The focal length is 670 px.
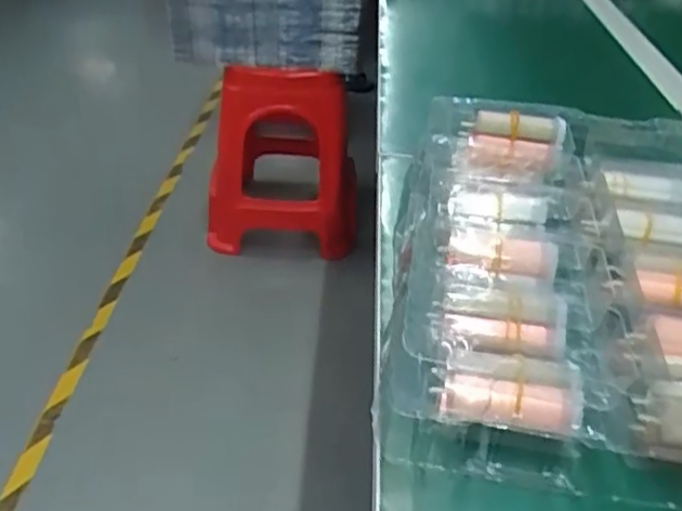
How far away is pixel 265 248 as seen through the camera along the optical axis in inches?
47.69

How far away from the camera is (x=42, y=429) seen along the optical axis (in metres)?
1.016

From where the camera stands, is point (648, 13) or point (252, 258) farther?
point (252, 258)

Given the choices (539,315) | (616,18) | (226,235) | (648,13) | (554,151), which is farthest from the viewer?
(226,235)

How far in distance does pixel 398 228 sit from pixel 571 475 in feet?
0.585

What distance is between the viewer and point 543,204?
0.409m

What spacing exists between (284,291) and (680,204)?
873 millimetres

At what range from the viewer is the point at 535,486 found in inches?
11.73

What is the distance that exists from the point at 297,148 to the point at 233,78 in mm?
261

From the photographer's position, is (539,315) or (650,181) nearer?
(539,315)

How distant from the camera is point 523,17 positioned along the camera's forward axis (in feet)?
2.833

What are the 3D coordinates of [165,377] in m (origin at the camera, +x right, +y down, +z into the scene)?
(-0.283, 0.196, 1.071)

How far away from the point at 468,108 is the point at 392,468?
0.253 meters

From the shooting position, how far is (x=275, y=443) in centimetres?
104.2

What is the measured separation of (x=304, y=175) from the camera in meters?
1.305

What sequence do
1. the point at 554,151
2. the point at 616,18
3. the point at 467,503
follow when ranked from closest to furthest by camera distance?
1. the point at 467,503
2. the point at 554,151
3. the point at 616,18

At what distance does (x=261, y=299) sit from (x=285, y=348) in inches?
4.08

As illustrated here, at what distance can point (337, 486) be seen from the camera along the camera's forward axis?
3.204ft

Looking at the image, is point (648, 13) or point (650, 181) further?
point (648, 13)

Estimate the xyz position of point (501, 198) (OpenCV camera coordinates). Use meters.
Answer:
(0.103, -0.036, 0.427)

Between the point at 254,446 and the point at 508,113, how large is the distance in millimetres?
764

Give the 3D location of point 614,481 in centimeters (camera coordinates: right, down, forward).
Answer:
(12.4, 10.3, 30.3)

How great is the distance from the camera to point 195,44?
92.6 cm
